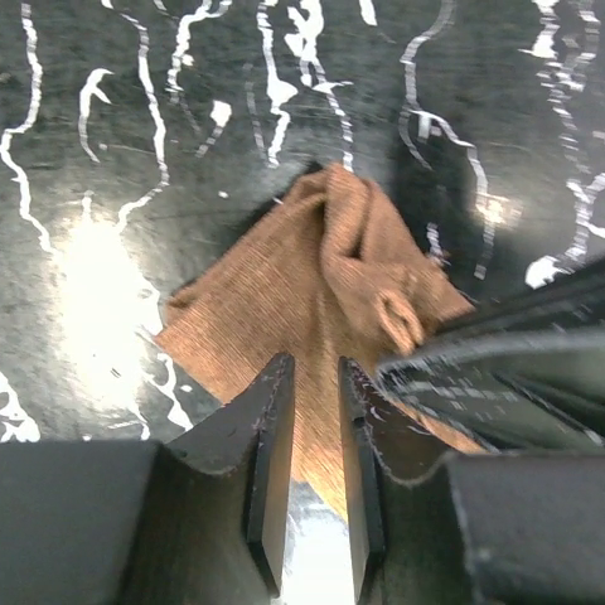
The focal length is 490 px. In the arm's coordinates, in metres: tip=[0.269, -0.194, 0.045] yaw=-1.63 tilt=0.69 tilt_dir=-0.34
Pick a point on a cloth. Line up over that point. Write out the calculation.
Cloth: pixel (330, 261)
Where the gripper would land: (308, 354)
Error right in the picture ≈ 0.001 m
Error up in the picture ≈ 0.034 m
Picture right, in the arm's axes = (cos(yaw), sin(yaw)) = (cos(-1.63), sin(-1.63)) = (-0.059, -0.998)
Picture up, in the arm's axes = (-sin(yaw), cos(yaw)) = (0.998, -0.059)
Move = error right × picture right + error up × picture up = 0.001 × (-0.059, -0.998) + 0.034 × (0.998, -0.059) = (0.034, -0.003) m
New position = tip + move = (0.269, -0.194) + (0.034, -0.003) = (0.303, -0.197) m
Distance to move = √(0.034² + (-0.003)²) = 0.034 m
Lined up before the move (within 0.02 m)? 0.034 ≥ 0.02, so no
